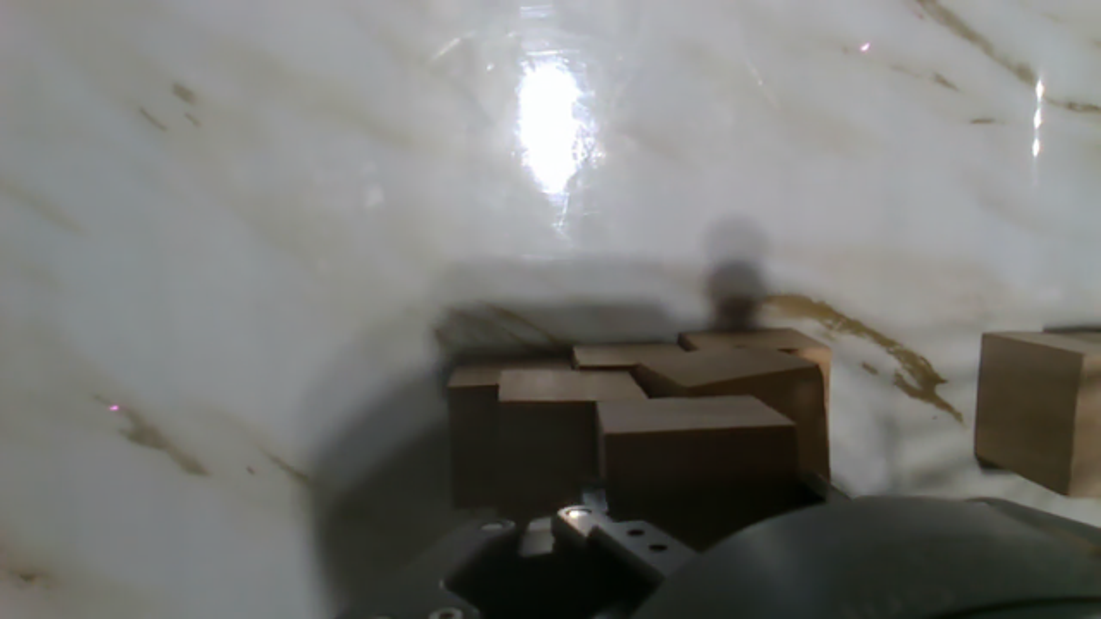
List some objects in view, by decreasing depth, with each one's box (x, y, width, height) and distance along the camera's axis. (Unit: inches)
1. brown wooden block: [680, 328, 151, 73]; 12.7 in
2. brown wooden block: [975, 332, 126, 165]; 12.5 in
3. brown wooden block: [573, 344, 112, 26]; 11.4 in
4. brown wooden block: [447, 359, 122, 148]; 11.4 in
5. brown wooden block: [635, 347, 196, 133]; 9.6 in
6. brown wooden block: [497, 370, 148, 148]; 9.2 in
7. brown wooden block: [597, 397, 213, 152]; 7.1 in

